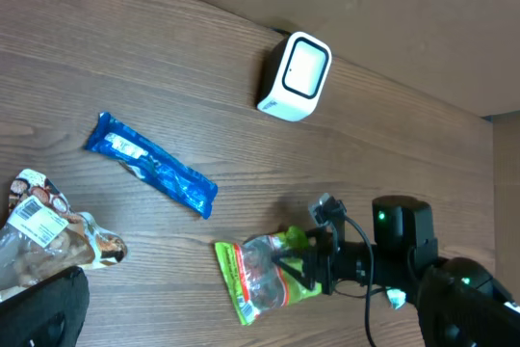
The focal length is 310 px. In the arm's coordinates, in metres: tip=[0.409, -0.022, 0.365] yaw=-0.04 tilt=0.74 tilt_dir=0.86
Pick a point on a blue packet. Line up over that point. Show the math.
Blue packet: at (115, 140)
Where the gripper would land: (107, 222)
Gap right in the image ~ 0.000 m
Gap up in the image ~ 0.107 m
Image right, in the arm's axes = (cos(yaw), sin(yaw)) = (cos(-0.04), sin(-0.04)) = (0.999, -0.040)
Image up, in the arm's axes = (-sin(yaw), cos(yaw)) = (0.040, 0.999)
Move = gap right * image right + gap up * image up = 0.000 * (0.999, -0.040) + 0.107 * (0.040, 0.999) = (0.004, 0.107) m
Target = tip + move = (0.409, -0.022) + (0.004, 0.107) = (0.413, 0.085) m
Distance to move = sqrt(0.004**2 + 0.107**2) = 0.107 m
Lined up before the move (within 0.02 m)? 0.107 >= 0.02, so no
